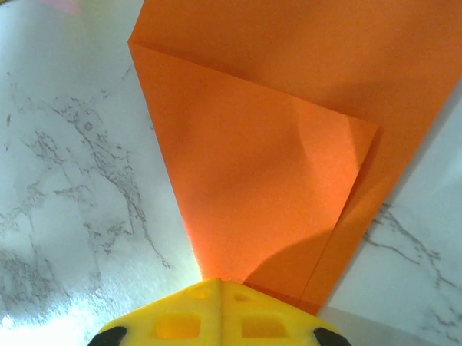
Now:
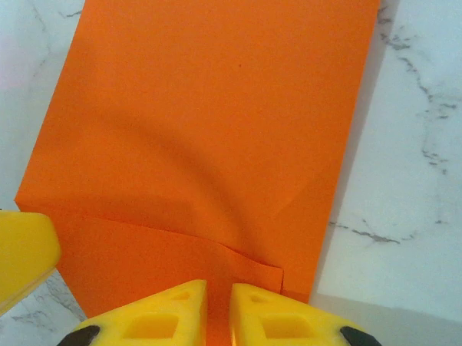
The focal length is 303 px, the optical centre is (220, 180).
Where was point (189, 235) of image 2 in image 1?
[274, 91]
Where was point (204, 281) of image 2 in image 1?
moved
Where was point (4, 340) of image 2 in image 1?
[43, 214]
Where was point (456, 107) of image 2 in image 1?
out of view
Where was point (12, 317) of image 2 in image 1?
[54, 192]
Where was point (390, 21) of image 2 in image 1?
out of view
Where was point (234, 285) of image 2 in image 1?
moved
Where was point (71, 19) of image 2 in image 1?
out of view
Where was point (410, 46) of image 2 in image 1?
out of view
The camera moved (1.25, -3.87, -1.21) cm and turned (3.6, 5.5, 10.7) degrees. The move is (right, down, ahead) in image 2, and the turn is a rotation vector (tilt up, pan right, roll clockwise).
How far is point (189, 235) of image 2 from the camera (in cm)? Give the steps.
Match in image 1: (274, 91)
Lens distortion: small
Corrected for the turn = (274, 91) rotated by (-3.6, -5.5, -10.7) degrees = (229, 106)
Disparity in y = 106 − 235 = -129 px
Pixels from centre = 106 − 180 = -74 px
Depth = (focal length × move down − pixels from centre × move ahead) / disparity = (303 × (-3.87) − (-74) × (-1.21)) / (-129) = (-1172.61 − 89.54) / (-129) = -1262.15 / (-129) = 9.8 cm
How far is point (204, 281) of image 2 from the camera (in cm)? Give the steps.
Match in image 1: it moved, so can't triangulate
Depth ≈ 8.9 cm
